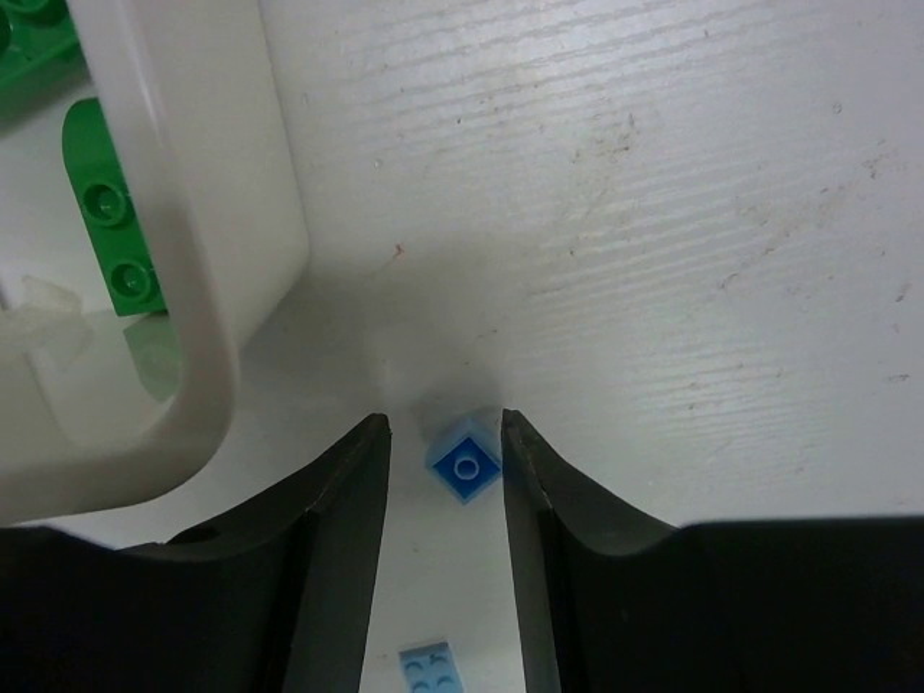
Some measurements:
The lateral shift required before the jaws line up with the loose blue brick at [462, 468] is 5 mm right.
